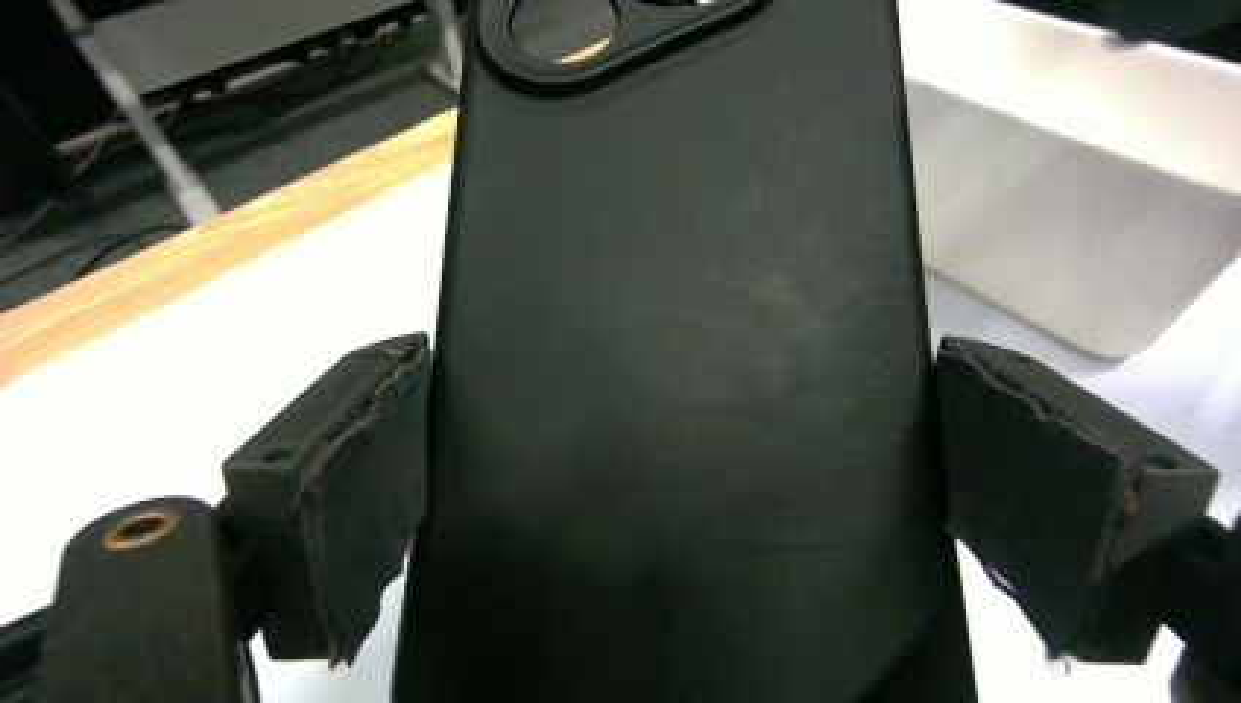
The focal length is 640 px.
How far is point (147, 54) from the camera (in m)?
1.320
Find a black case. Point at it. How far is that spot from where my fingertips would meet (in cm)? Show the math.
Where the fingertips would meet: pixel (675, 394), depth ≈ 11.4 cm
Black case: pixel (686, 546), depth ≈ 7.9 cm
Forward = object depth - fingertip depth = 7.9 - 11.4 = -3.5 cm
Right of the fingertips ≈ -0.1 cm
Down from the fingertips ≈ 1.7 cm
Distance = sqrt(forward^2 + right^2 + down^2) = sqrt((-3.5)^2 + (-0.1)^2 + 1.7^2) = 3.9 cm
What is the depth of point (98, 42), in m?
1.225
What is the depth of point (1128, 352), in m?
0.281
